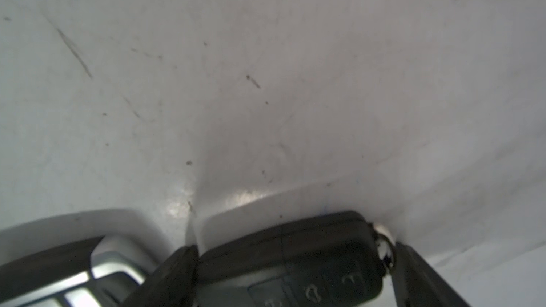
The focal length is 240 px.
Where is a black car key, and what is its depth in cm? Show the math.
Pixel: (305, 269)
Edge pixels: (197, 299), (377, 251)
Apparent size = √((377 - 197)² + (299 - 251)²) = 186 px
Actual size ≈ 6.0 cm
Distance from the camera = focal length × actual size / apparent size = 240 × 6.0 / 186 = 7.7 cm
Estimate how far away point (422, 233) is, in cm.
9.3
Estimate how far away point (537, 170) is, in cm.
8.5
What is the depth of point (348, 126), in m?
0.079
